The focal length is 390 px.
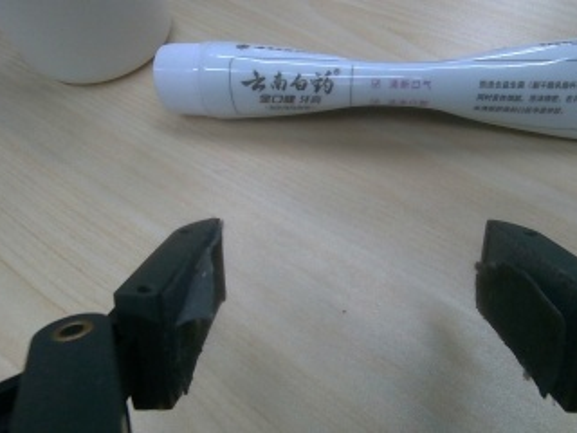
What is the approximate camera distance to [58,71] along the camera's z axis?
0.579 ft

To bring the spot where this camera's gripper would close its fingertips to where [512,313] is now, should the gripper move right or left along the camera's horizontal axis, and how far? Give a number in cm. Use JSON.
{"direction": "right", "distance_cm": 3.0}

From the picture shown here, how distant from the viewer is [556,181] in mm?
139

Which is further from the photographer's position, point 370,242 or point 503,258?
point 370,242

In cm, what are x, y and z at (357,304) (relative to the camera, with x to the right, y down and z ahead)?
(2.3, 2.8, 12.5)

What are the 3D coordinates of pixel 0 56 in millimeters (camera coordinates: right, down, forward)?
(-141, -79, 202)

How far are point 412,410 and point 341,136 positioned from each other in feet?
0.33

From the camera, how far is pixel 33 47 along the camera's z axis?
168 millimetres

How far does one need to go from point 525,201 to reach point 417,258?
0.155ft

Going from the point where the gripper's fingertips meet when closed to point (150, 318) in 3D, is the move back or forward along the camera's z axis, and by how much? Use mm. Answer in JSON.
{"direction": "back", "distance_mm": 46}

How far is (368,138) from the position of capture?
6.18 inches

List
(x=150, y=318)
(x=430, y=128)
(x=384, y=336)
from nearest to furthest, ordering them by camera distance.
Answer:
(x=150, y=318) → (x=384, y=336) → (x=430, y=128)

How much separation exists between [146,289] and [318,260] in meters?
0.07

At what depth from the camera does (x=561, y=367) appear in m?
0.06

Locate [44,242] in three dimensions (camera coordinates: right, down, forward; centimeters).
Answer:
(-8.8, 0.9, 14.8)

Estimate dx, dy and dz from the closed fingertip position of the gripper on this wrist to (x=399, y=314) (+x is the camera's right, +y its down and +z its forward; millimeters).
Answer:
(19, 25, 11)

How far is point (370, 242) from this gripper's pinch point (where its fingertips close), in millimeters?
27

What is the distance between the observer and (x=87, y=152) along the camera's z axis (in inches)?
6.56

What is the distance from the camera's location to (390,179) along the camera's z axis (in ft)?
0.48

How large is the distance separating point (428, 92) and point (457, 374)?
9.2 centimetres

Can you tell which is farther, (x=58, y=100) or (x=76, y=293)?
(x=58, y=100)

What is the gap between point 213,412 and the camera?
0.12 metres

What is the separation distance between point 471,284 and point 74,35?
0.581 feet

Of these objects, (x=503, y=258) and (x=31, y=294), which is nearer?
(x=503, y=258)

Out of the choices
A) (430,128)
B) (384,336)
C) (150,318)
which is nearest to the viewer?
(150,318)

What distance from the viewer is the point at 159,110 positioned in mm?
174

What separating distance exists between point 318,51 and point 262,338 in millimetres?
134
